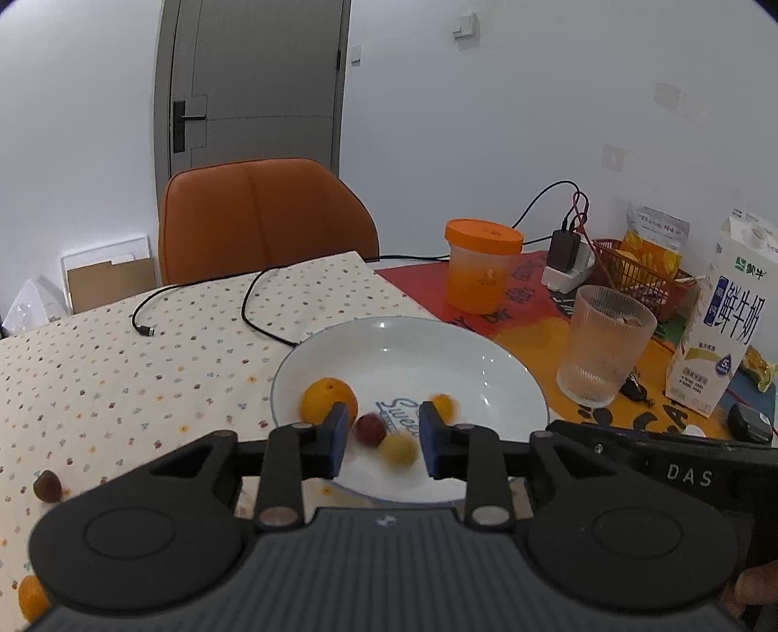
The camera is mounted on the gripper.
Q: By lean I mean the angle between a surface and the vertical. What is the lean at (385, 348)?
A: 50 deg
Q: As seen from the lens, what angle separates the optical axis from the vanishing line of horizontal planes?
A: 29 deg
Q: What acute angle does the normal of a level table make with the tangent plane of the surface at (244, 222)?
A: 20 deg
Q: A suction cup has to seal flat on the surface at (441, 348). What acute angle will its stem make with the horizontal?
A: 48 deg
